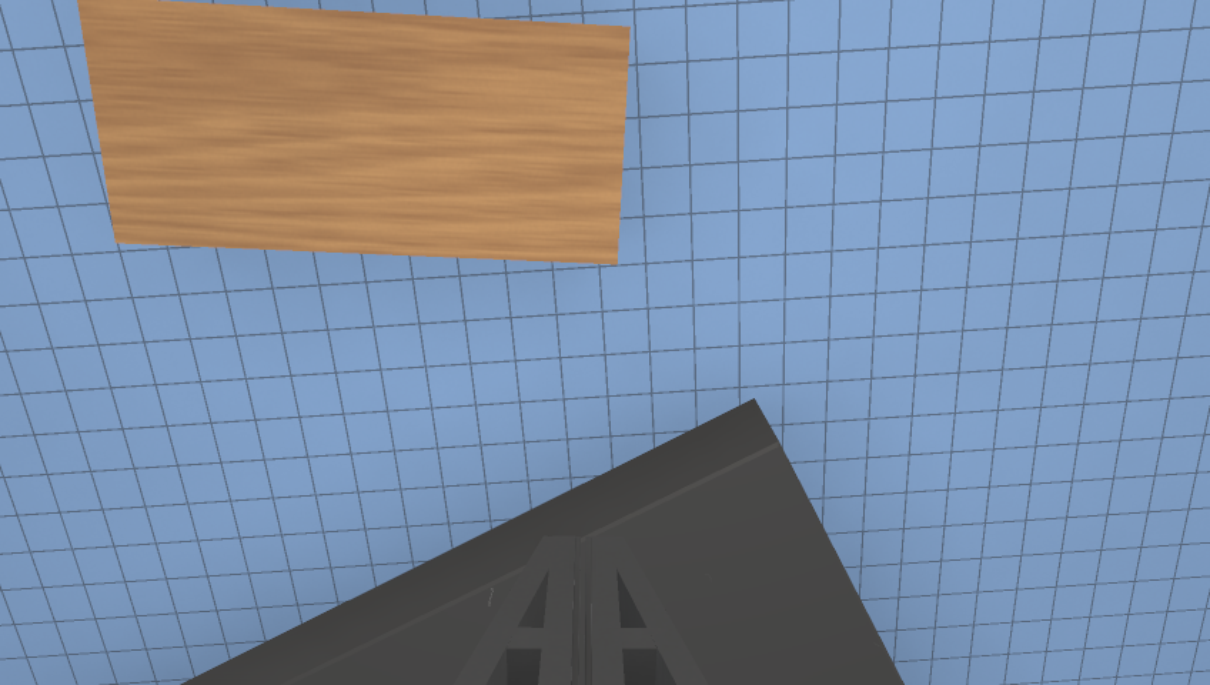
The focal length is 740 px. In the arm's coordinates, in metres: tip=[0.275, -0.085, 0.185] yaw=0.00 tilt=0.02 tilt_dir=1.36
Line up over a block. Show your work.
Block: pixel (358, 130)
Going straight down, the gripper lands at: (583, 374)
Error right in the image ≈ -0.045 m
Error up in the image ≈ 0.062 m
Image right, in the arm's axes = (cos(yaw), sin(yaw)) = (cos(0.00), sin(0.00)) = (1.000, 0.000)
Image up, in the arm's axes = (-sin(yaw), cos(yaw)) = (0.000, 1.000)
Move = error right × image right + error up × image up = -0.045 × (1.000, 0.000) + 0.062 × (0.000, 1.000) = (-0.045, 0.062) m
Target = tip + move = (0.275, -0.085) + (-0.045, 0.062) = (0.230, -0.023) m
Distance to move = √((-0.045)² + 0.062²) = 0.077 m
Lined up before the move (within 0.02 m)? 0.077 ≥ 0.02, so no
